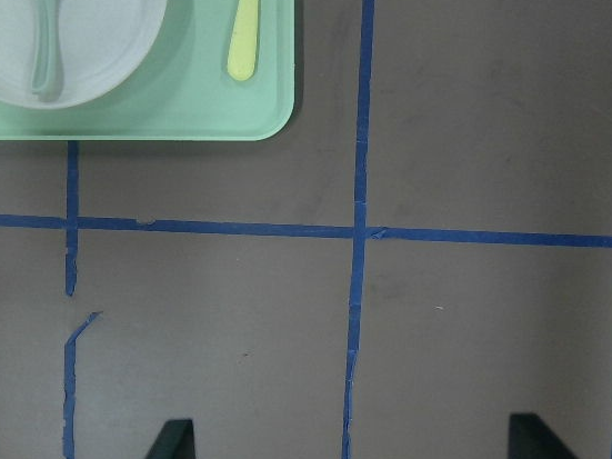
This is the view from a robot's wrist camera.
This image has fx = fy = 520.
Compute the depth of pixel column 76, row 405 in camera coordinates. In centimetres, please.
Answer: 44.4
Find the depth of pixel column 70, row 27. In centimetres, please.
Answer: 43.0
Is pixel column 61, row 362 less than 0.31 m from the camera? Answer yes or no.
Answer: No.
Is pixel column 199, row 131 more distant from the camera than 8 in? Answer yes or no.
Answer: Yes.
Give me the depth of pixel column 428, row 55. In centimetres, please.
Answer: 43.5
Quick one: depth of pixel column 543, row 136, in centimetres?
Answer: 43.7
